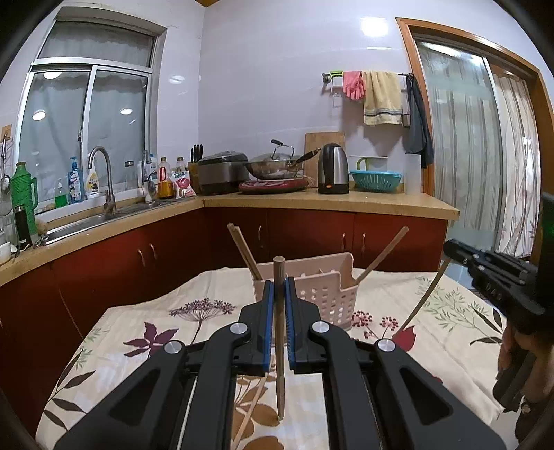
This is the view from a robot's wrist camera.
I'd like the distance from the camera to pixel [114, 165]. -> about 110.7 cm
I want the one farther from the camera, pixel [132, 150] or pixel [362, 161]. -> pixel [132, 150]
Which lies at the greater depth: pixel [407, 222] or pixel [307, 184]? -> pixel [307, 184]
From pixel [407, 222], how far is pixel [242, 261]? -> about 75.6 cm
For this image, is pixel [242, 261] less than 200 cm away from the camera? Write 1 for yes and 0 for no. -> 1
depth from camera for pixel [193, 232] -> about 99.1 cm
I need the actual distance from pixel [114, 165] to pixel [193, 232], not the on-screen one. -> about 88.4 cm
